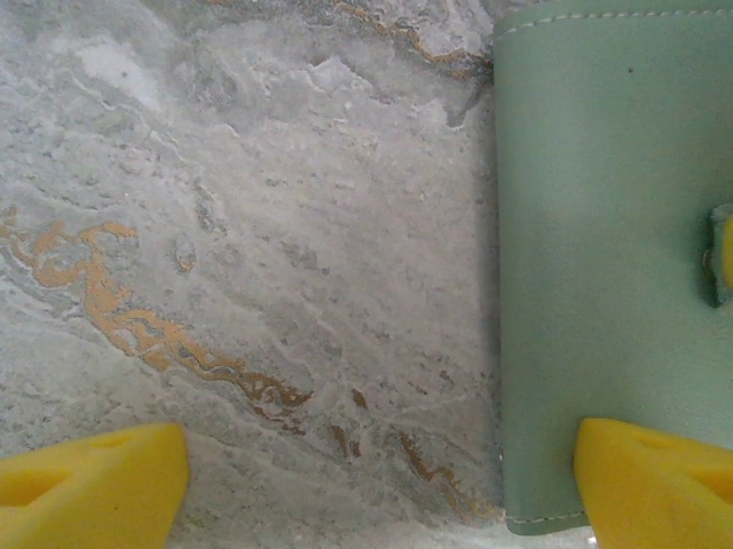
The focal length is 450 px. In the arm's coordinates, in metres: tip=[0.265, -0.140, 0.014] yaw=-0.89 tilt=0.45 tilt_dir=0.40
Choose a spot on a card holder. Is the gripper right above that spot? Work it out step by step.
Card holder: at (607, 229)
Spot straight below the gripper: (375, 436)
Gap right in the picture ≈ 0.043 m
Gap up in the picture ≈ 0.044 m
Picture right, in the arm's axes = (cos(yaw), sin(yaw)) = (cos(-0.89), sin(-0.89)) = (0.629, -0.777)
Picture up, in the arm's axes = (-sin(yaw), cos(yaw)) = (0.777, 0.629)
Move = gap right × picture right + gap up × picture up = 0.043 × (0.629, -0.777) + 0.044 × (0.777, 0.629) = (0.061, -0.006) m
New position = tip + move = (0.265, -0.140) + (0.061, -0.006) = (0.326, -0.146) m
Distance to move = √(0.061² + (-0.006)²) = 0.061 m
Lined up (within 0.02 m)? 0.061 ≥ 0.02, so no
